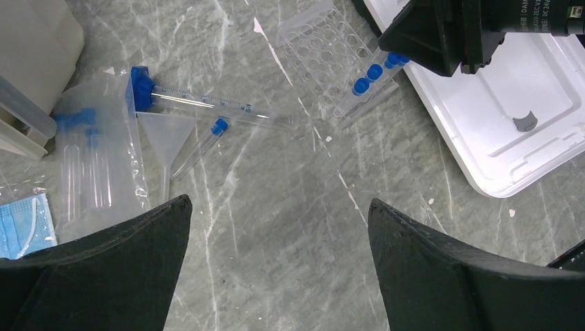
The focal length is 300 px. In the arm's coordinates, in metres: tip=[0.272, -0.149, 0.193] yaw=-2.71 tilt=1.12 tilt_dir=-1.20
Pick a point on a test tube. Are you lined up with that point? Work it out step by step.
Test tube: at (183, 168)
Where the gripper would land if lowered vertically: (264, 220)
Gap right in the image ≈ -0.089 m
Gap up in the image ≈ 0.053 m
Image right, in the arm's axes = (cos(yaw), sin(yaw)) = (cos(-2.71), sin(-2.71)) = (-0.908, -0.418)
Image up, in the arm's axes = (-sin(yaw), cos(yaw)) = (0.418, -0.908)
Move = gap right · image right + gap up · image up = -0.089 · (-0.908, -0.418) + 0.053 · (0.418, -0.908) = (0.103, -0.011) m
New position = tip + move = (0.272, -0.149) + (0.103, -0.011) = (0.375, -0.160) m
Distance to move = √(0.103² + (-0.011)²) = 0.104 m
Lined up (within 0.02 m)? 0.104 ≥ 0.02, so no
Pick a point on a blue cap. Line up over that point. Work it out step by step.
Blue cap: at (143, 84)
Where the gripper would land if lowered vertically: (264, 220)
Gap right in the image ≈ -0.127 m
Gap up in the image ≈ 0.128 m
Image right, in the arm's axes = (cos(yaw), sin(yaw)) = (cos(-2.71), sin(-2.71)) = (-0.908, -0.418)
Image up, in the arm's axes = (-sin(yaw), cos(yaw)) = (0.418, -0.908)
Move = gap right · image right + gap up · image up = -0.127 · (-0.908, -0.418) + 0.128 · (0.418, -0.908) = (0.169, -0.063) m
New position = tip + move = (0.272, -0.149) + (0.169, -0.063) = (0.441, -0.212) m
Distance to move = √(0.169² + (-0.063)²) = 0.180 m
Lined up to begin with (within 0.02 m)? 0.180 ≥ 0.02, so no
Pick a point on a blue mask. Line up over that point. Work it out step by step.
Blue mask: at (27, 231)
Where the gripper would land if lowered vertically: (264, 220)
Gap right in the image ≈ -0.234 m
Gap up in the image ≈ -0.016 m
Image right, in the arm's axes = (cos(yaw), sin(yaw)) = (cos(-2.71), sin(-2.71)) = (-0.908, -0.418)
Image up, in the arm's axes = (-sin(yaw), cos(yaw)) = (0.418, -0.908)
Move = gap right · image right + gap up · image up = -0.234 · (-0.908, -0.418) + (-0.016) · (0.418, -0.908) = (0.206, 0.112) m
New position = tip + move = (0.272, -0.149) + (0.206, 0.112) = (0.478, -0.037) m
Distance to move = √(0.206² + 0.112²) = 0.234 m
Lined up to begin with (within 0.02 m)? 0.234 ≥ 0.02, so no
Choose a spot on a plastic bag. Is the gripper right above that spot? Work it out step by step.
Plastic bag: at (104, 192)
Where the gripper would land if lowered vertically: (264, 220)
Gap right in the image ≈ -0.167 m
Gap up in the image ≈ 0.024 m
Image right, in the arm's axes = (cos(yaw), sin(yaw)) = (cos(-2.71), sin(-2.71)) = (-0.908, -0.418)
Image up, in the arm's axes = (-sin(yaw), cos(yaw)) = (0.418, -0.908)
Move = gap right · image right + gap up · image up = -0.167 · (-0.908, -0.418) + 0.024 · (0.418, -0.908) = (0.162, 0.048) m
New position = tip + move = (0.272, -0.149) + (0.162, 0.048) = (0.434, -0.101) m
Distance to move = √(0.162² + 0.048²) = 0.169 m
Lined up (within 0.02 m)? 0.169 ≥ 0.02, so no
